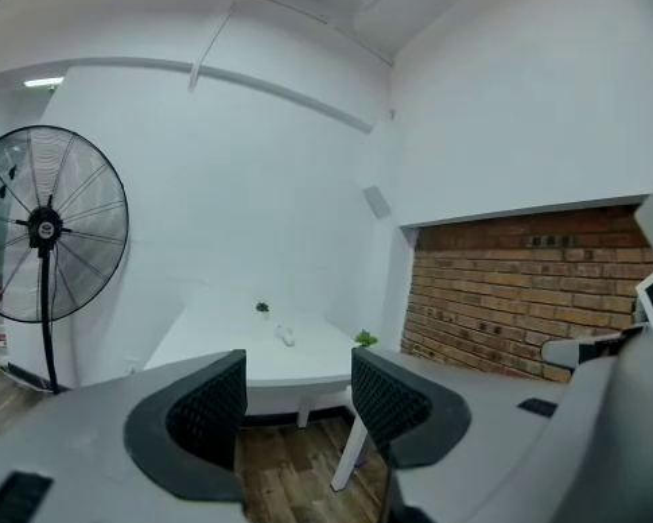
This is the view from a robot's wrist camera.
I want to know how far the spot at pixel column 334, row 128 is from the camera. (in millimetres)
1204 mm
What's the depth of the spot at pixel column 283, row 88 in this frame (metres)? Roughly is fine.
0.97 m
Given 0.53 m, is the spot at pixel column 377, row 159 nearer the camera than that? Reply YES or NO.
NO
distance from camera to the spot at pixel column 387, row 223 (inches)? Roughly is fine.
51 in
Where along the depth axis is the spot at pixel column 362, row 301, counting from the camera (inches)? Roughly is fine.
52 in
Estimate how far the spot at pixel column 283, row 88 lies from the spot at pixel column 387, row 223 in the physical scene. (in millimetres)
1058 mm
